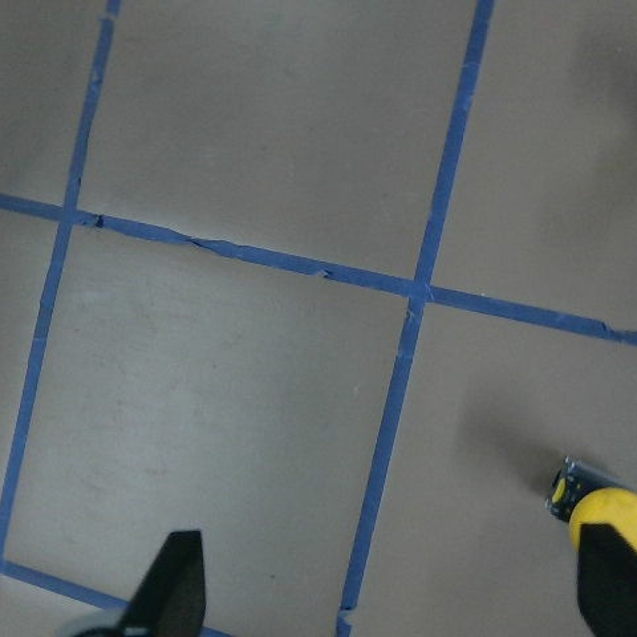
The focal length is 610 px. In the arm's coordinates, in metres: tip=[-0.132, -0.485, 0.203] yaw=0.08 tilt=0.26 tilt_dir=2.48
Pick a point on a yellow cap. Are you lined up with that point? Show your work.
Yellow cap: pixel (611, 504)
Going straight down, the gripper lands at: (429, 444)
Gap right in the picture ≈ 0.083 m
Gap up in the picture ≈ -0.017 m
Picture right, in the arm's axes = (cos(yaw), sin(yaw)) = (cos(0.08), sin(0.08)) = (0.997, 0.080)
Picture up, in the arm's axes = (-sin(yaw), cos(yaw)) = (-0.080, 0.997)
Move = gap right × picture right + gap up × picture up = 0.083 × (0.997, 0.080) + (-0.017) × (-0.080, 0.997) = (0.084, -0.010) m
Goal = tip + move = (-0.132, -0.485) + (0.084, -0.010) = (-0.048, -0.495) m
Length of the move = √(0.084² + (-0.010)²) = 0.085 m
Lined up (within 0.02 m)? 0.085 ≥ 0.02, so no
